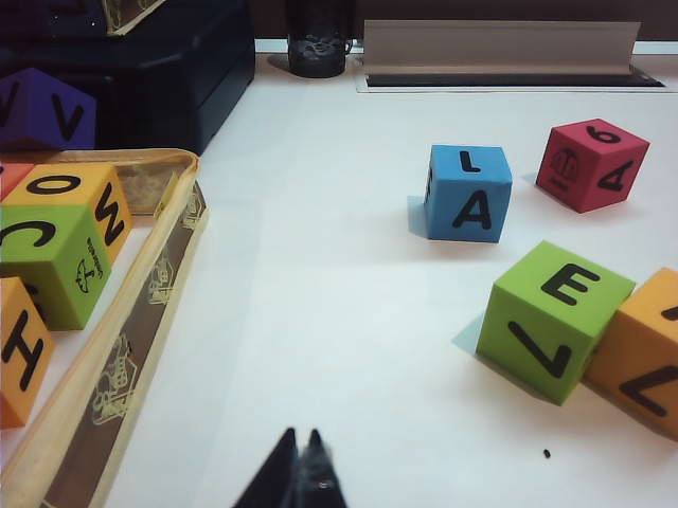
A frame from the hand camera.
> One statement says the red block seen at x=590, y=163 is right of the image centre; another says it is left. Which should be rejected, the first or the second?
The second.
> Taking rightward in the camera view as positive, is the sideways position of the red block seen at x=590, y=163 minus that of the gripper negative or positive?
Positive.
